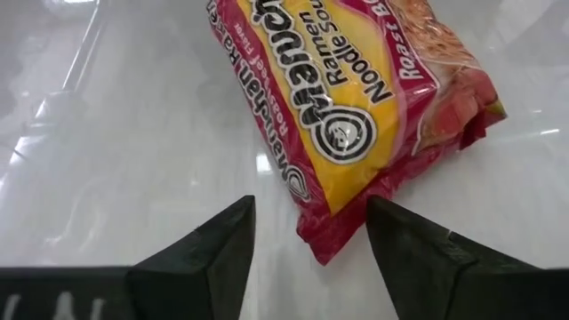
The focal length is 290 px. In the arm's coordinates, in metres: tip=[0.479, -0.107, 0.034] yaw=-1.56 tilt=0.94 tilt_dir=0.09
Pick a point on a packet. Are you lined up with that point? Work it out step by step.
Packet: pixel (372, 96)
Where the gripper would land if lowered straight down: (313, 212)
Offset right in the image ~ 0.024 m
Offset up in the image ~ 0.035 m
Image right, in the arm's axes = (cos(yaw), sin(yaw)) = (cos(-1.56), sin(-1.56)) = (0.011, -1.000)
Image up, in the arm's axes = (-sin(yaw), cos(yaw)) = (1.000, 0.011)
Move = offset right * image right + offset up * image up = 0.024 * (0.011, -1.000) + 0.035 * (1.000, 0.011) = (0.035, -0.024) m
New position = tip + move = (0.479, -0.107) + (0.035, -0.024) = (0.514, -0.131) m
Length of the move = sqrt(0.035**2 + (-0.024)**2) = 0.042 m
Lined up (within 0.02 m)? 0.042 >= 0.02, so no
